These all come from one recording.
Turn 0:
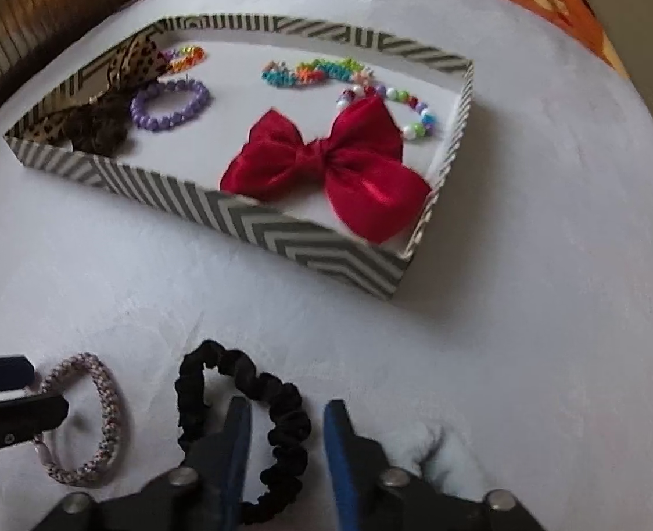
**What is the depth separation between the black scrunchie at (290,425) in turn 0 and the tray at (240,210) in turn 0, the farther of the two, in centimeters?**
3 centimeters

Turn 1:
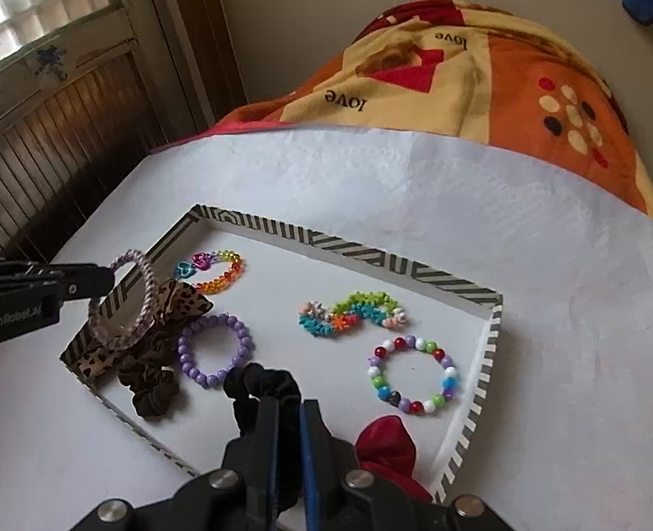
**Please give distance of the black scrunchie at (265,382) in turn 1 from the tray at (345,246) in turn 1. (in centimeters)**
21 centimeters

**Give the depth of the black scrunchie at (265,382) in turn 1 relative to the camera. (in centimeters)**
13 centimeters

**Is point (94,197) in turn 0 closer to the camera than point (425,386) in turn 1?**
yes

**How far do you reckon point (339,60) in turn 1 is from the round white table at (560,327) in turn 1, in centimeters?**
50 centimeters

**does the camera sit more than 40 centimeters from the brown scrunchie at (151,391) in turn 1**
no

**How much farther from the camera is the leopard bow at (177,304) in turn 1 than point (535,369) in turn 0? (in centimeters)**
14 centimeters

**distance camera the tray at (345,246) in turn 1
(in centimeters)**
32 centimeters

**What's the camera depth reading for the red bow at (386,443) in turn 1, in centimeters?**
19 centimeters

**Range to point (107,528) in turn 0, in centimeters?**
5 centimeters

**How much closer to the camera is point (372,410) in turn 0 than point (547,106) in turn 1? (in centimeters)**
24 centimeters

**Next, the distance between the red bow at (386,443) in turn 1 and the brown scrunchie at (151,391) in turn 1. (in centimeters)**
19 centimeters

